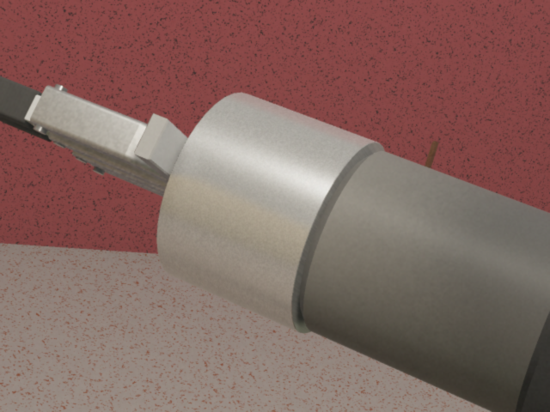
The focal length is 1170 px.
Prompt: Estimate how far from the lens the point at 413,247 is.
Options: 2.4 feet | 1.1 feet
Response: 1.1 feet

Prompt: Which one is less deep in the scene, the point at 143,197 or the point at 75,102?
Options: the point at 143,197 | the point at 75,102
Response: the point at 75,102

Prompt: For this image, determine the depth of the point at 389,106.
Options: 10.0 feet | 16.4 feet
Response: 10.0 feet

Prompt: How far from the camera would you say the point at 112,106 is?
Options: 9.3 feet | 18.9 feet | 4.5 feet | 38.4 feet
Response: 9.3 feet

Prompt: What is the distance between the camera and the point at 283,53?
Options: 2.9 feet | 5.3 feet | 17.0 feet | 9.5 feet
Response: 9.5 feet

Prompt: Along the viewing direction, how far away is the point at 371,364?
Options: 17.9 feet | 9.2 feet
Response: 9.2 feet

